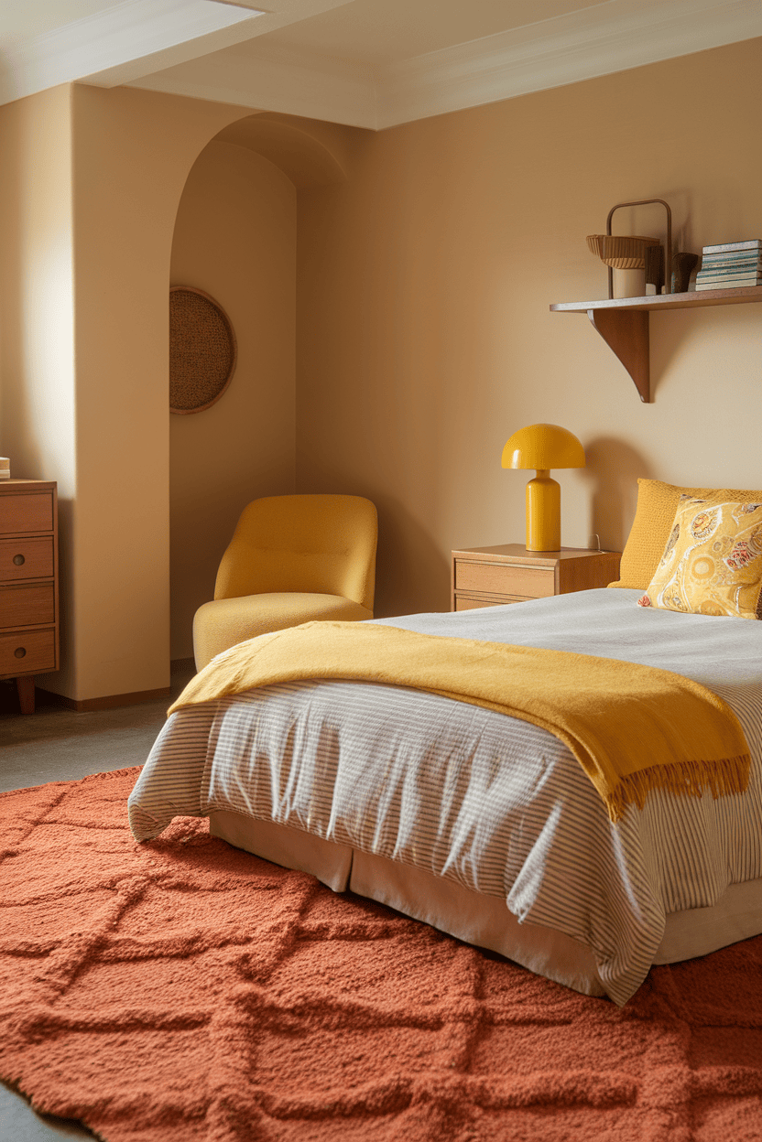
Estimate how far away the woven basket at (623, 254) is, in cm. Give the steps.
Opposite edges: (586, 241), (659, 245)
Actual span: about 25.7 cm
Span in the image = sqrt((659 - 586)^2 + (245 - 241)^2) = 73 px
Focal length: about 1120 px
Distance from the camera = focal length * actual span / span in the image = 1120 * 25.7 / 73 = 394.3 cm
